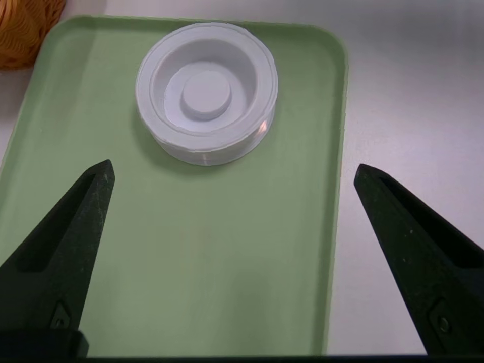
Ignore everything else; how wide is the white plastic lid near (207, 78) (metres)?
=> 0.105 metres
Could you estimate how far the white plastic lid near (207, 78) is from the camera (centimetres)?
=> 25.4 centimetres
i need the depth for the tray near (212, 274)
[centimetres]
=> 23.8 centimetres
